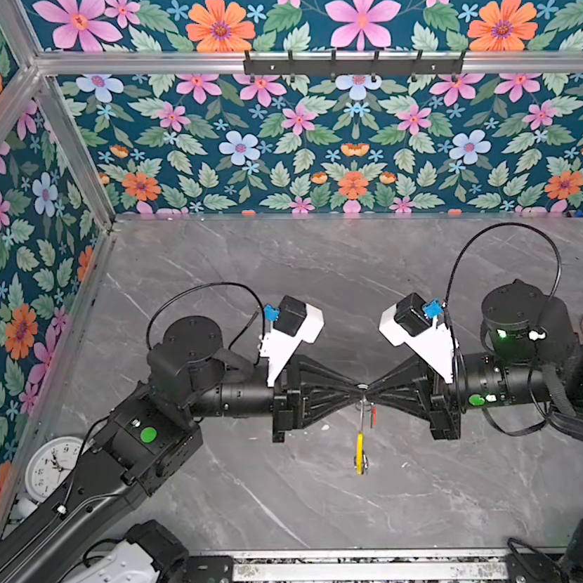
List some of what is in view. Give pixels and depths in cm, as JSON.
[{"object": "aluminium front rail", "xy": [480, 566], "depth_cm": 77.2}]
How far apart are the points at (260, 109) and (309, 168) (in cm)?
17.7
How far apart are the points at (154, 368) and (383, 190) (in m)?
0.823
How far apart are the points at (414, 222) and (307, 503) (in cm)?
67.6
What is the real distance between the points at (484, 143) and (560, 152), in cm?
17.8
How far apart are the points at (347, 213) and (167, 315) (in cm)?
49.0
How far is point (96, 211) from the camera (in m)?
1.227
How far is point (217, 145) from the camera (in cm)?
112.0
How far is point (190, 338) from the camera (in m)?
0.507
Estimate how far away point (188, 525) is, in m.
0.816
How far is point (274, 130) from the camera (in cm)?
109.3
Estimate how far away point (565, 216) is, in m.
1.260
